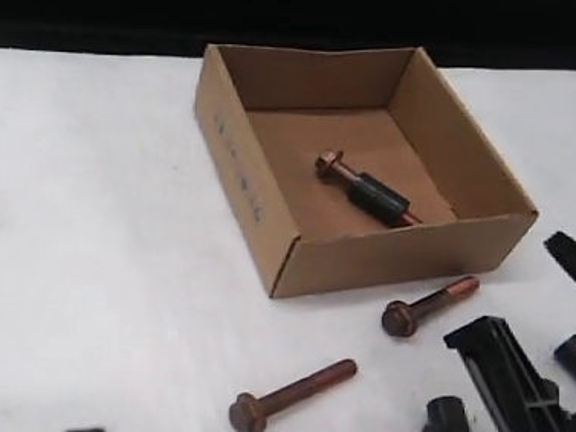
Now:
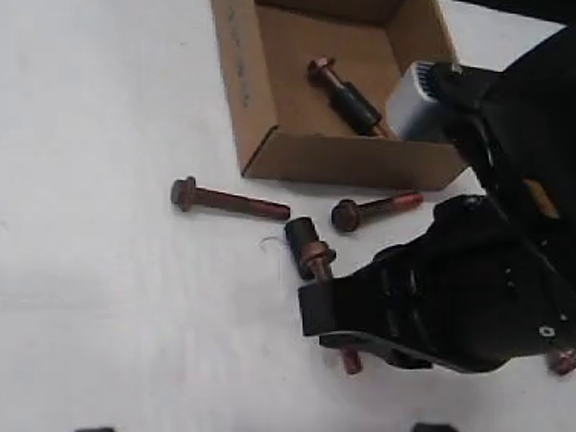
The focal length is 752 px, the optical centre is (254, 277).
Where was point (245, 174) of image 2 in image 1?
[273, 296]
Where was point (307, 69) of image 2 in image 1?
[316, 166]
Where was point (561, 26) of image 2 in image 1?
[569, 72]
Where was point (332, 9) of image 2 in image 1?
[327, 101]
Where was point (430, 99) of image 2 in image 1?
moved
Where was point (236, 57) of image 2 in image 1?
[236, 170]
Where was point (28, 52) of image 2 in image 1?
[6, 211]
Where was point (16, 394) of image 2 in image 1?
out of view
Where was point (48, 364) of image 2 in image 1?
out of view
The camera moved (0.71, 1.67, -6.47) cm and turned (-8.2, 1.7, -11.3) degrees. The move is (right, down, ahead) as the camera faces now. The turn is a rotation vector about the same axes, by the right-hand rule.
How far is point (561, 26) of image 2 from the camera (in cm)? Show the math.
In image 1: (569, 72)
Lens distortion: small
Corrected for the turn = (569, 72) rotated by (8.2, -1.7, 11.3) degrees = (602, 22)
Shift in x = 602 - 561 = 41 px
Pixels from centre = 602 - 254 = 348 px
Depth = (focal length · move right - pixels from centre · move ahead) / shift = (752 · 0.71 - 348 · (-6.47)) / 41 = (533.92 - (-2251.56)) / 41 = 2785.48 / 41 = 67.9 cm
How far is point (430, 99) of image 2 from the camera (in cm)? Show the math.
In image 1: it moved, so can't triangulate
Depth by eye ≈ 26.1 cm
